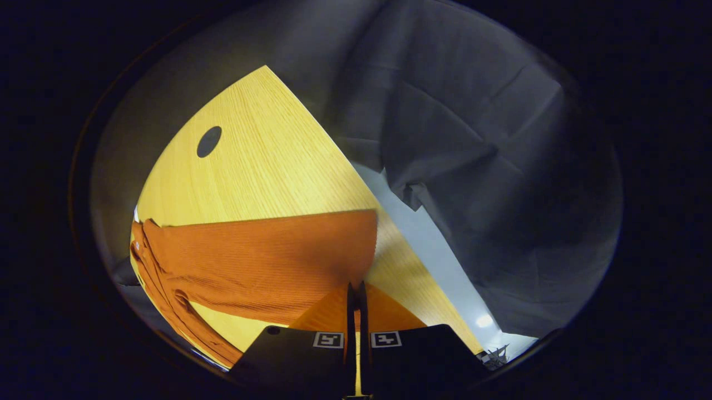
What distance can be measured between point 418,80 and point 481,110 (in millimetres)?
170

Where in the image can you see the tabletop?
(209, 142)

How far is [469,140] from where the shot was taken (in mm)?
340

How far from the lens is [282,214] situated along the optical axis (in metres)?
0.16

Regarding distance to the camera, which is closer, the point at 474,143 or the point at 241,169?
the point at 241,169

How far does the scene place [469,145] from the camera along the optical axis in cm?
35.1

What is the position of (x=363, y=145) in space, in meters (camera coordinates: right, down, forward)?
(0.025, -0.271, 0.682)

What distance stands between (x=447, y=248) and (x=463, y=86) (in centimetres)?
80.3

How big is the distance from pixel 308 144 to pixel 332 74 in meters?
0.32

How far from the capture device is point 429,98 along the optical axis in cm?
33.3

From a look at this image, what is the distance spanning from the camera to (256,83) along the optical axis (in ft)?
0.64

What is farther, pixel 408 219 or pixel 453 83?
pixel 408 219

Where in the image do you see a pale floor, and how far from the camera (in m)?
(434, 244), 0.809 m

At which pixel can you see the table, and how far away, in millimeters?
(261, 155), 169 millimeters

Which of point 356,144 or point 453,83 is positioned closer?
point 453,83

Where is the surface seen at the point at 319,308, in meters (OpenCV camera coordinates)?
(-0.026, 0.079, 0.099)

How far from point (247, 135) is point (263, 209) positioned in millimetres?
112

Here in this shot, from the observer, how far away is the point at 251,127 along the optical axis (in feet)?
0.58

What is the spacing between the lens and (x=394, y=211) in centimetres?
85.0

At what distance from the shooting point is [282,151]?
0.551ft
